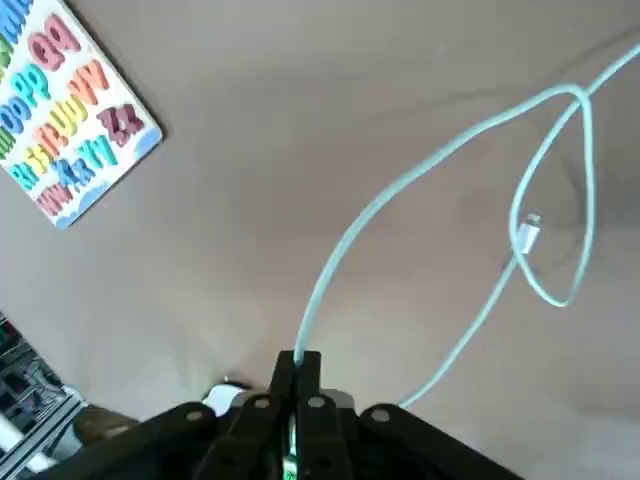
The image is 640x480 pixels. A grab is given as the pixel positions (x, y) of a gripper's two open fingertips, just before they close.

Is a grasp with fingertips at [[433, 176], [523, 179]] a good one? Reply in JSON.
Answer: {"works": false, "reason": "finger_hits_object"}

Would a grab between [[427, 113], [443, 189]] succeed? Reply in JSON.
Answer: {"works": true}

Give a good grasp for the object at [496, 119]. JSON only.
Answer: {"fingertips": [[426, 111], [451, 188]]}

